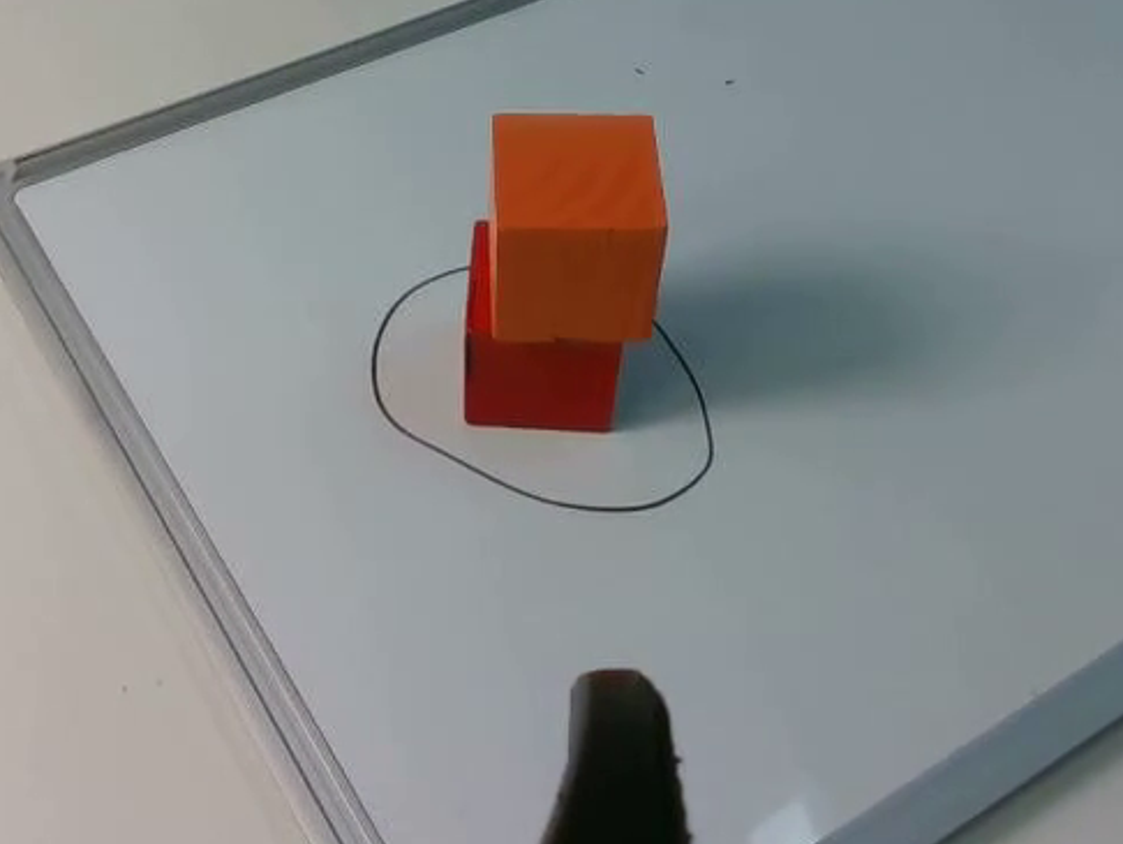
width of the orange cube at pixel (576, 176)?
Around 49 mm.

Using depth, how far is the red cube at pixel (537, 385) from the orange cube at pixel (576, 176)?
Around 79 mm.

